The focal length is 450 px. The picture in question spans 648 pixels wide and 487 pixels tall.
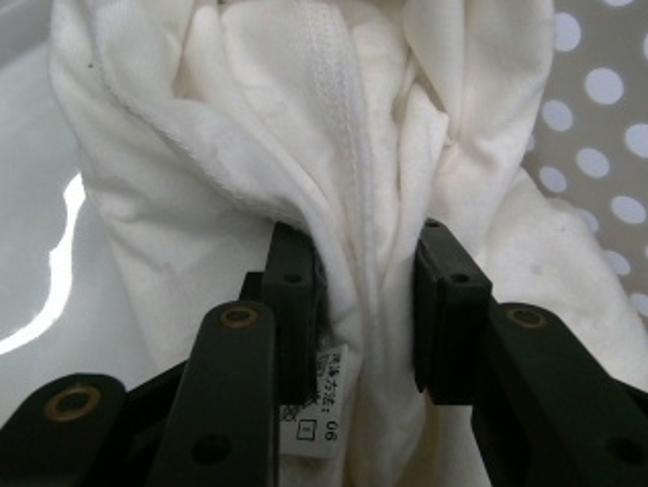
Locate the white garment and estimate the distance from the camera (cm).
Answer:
(342, 129), 9.7 cm

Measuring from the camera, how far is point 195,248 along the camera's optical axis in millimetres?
105

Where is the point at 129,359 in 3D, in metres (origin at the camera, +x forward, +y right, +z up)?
(0.137, -0.060, -0.036)

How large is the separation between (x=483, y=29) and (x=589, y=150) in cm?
4.1

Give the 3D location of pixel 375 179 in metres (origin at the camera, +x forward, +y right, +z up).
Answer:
(0.096, 0.011, 0.014)

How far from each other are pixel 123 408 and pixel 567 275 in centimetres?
9.1

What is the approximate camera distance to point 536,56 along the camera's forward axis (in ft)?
0.29

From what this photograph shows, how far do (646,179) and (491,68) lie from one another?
0.05m

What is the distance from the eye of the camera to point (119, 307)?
0.14m

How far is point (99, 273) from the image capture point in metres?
0.14

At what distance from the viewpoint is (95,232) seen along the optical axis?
13.9 centimetres

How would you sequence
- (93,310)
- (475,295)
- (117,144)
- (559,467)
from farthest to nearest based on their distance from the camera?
(93,310) > (117,144) > (475,295) > (559,467)

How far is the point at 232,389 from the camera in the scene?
0.06 m

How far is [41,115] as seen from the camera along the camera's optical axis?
139 millimetres

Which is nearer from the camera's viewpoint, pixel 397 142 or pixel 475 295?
pixel 475 295

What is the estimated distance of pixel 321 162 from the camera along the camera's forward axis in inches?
3.85

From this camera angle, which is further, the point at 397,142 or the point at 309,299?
the point at 397,142
